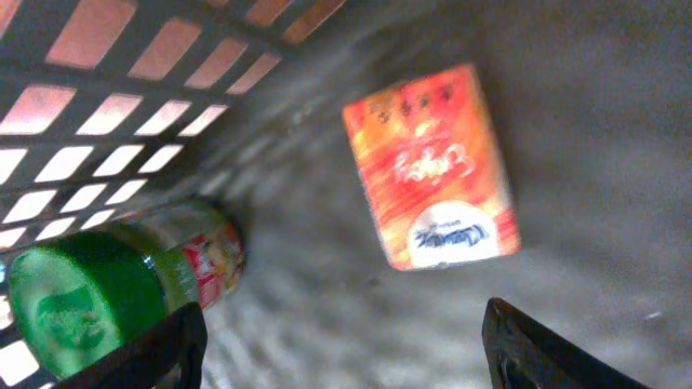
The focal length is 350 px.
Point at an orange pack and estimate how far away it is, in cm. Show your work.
Position in the image: (422, 138)
Endpoints: (406, 83), (457, 263)
Size in the image = sqrt((457 - 406)^2 + (263 - 83)^2) = 187 px
Real size ≈ 7.8 cm
Distance = focal length * real size / size in the image = 350 * 7.8 / 187 = 14.6 cm
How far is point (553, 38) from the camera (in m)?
0.139
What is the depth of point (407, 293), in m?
0.189
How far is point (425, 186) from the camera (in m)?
0.146
